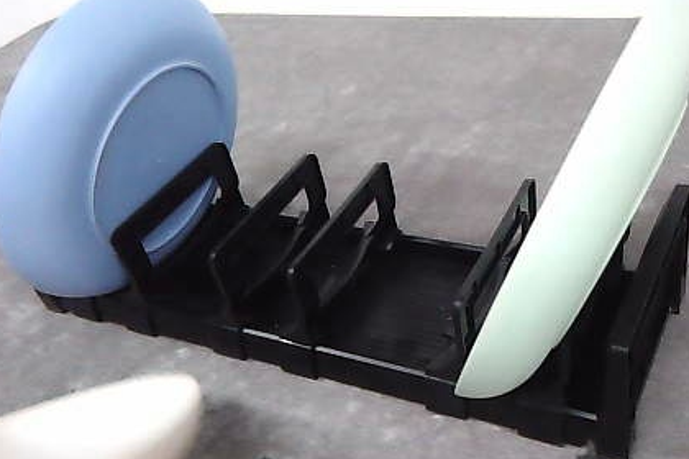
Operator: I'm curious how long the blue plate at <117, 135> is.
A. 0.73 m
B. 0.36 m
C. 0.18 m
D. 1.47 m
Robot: C
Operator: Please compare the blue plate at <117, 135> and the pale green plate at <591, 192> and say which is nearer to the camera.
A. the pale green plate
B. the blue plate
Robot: A
